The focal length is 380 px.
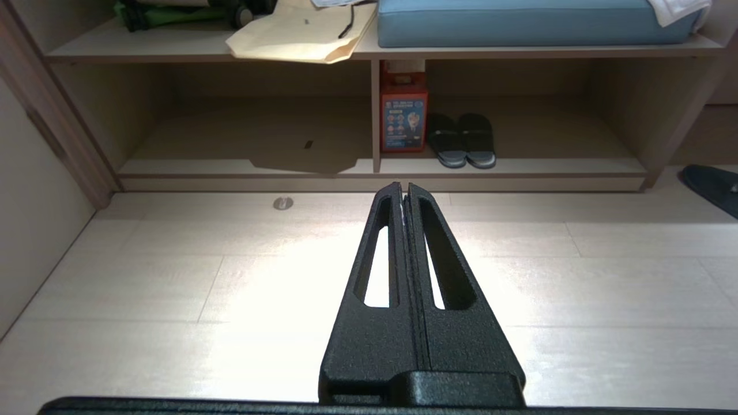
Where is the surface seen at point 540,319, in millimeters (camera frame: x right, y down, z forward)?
(378, 241, 829)

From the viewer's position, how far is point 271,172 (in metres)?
1.122

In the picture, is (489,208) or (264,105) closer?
(489,208)

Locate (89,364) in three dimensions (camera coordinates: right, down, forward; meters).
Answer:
(-0.596, 0.326, 0.784)

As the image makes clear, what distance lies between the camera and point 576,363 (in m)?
0.752

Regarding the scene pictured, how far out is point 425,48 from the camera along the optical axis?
2.881ft

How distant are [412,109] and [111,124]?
2.953 ft

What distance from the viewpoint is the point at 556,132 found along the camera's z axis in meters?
1.236

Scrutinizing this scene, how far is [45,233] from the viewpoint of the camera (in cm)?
94.6

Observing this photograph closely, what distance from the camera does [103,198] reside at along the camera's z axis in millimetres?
1116

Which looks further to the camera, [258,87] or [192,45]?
[258,87]

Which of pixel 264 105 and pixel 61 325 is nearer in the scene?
pixel 61 325

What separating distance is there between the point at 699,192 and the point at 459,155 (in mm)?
732

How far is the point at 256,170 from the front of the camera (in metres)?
1.132

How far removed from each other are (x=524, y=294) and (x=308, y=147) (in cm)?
76.3

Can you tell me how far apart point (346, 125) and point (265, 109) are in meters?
0.327

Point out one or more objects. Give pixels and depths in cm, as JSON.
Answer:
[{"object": "shoe shelf", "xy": [519, 165], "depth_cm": 112.0}]

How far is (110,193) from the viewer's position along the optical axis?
3.787 feet
